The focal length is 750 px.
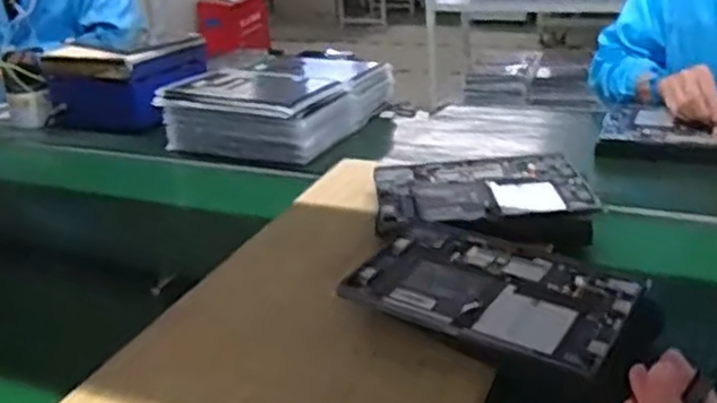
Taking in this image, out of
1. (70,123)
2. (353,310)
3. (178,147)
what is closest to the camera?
(353,310)

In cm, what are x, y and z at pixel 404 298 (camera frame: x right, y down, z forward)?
(4.3, 9.1, 70.6)

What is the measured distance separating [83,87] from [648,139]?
39.59 inches

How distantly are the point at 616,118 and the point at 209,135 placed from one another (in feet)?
2.150

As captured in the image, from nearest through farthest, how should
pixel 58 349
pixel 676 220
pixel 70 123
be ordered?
pixel 676 220 < pixel 58 349 < pixel 70 123

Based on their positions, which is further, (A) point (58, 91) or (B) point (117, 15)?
(B) point (117, 15)

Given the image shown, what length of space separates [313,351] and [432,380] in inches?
4.36

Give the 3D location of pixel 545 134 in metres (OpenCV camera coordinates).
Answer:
(0.305, -0.110, 1.217)

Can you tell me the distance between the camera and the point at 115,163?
1.308 m

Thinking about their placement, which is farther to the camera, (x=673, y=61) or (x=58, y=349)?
(x=673, y=61)

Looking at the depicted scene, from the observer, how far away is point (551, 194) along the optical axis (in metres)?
0.891

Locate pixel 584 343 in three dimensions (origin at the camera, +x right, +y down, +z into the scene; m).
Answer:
(0.192, 0.121, 0.637)

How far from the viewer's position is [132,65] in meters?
1.310

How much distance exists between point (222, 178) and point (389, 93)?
1.201 ft

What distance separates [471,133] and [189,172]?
0.483m

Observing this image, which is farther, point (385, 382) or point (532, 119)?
point (532, 119)

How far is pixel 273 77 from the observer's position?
1291mm

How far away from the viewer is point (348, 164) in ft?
3.401

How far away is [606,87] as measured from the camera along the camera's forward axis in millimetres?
1350

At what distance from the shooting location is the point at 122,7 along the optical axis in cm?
195.5

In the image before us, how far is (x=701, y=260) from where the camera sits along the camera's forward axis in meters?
0.869

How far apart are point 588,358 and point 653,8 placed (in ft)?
2.787

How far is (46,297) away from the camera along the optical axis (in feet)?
3.685
